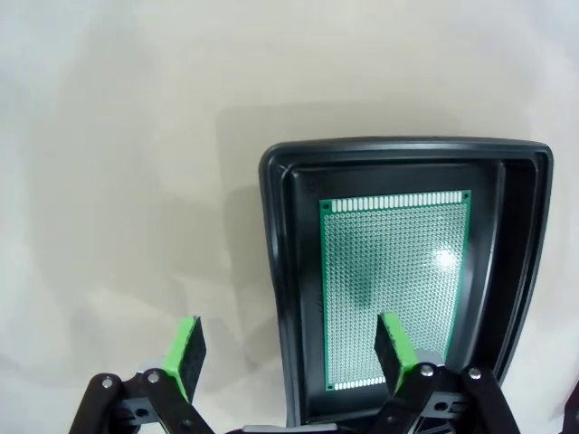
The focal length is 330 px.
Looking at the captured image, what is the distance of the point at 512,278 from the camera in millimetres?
147

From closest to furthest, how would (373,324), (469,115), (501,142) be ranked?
(501,142)
(469,115)
(373,324)

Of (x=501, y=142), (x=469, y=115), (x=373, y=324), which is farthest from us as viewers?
(x=373, y=324)

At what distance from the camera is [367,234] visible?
15.3 centimetres

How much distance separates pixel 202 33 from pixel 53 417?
31.5cm

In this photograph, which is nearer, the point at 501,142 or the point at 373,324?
the point at 501,142

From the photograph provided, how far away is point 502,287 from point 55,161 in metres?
0.251

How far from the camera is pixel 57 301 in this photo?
15.8 cm

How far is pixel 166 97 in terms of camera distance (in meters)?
0.131

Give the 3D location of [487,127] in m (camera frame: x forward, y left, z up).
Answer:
(0.141, -0.101, 0.049)

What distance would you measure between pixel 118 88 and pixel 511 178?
0.198 m

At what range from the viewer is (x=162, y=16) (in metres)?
0.119

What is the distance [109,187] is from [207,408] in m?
0.150

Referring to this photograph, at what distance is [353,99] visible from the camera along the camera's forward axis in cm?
13.6

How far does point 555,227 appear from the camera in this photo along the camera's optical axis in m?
0.161

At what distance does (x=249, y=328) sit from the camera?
16.7 centimetres

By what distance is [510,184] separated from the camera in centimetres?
14.2

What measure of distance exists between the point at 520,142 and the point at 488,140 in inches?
0.77

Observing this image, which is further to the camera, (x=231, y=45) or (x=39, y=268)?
(x=39, y=268)

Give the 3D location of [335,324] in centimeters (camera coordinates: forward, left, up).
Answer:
(16.7, -2.4, -5.5)

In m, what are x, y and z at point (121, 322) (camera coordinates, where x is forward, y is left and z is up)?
(0.164, 0.096, -0.058)

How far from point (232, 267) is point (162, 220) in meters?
0.041
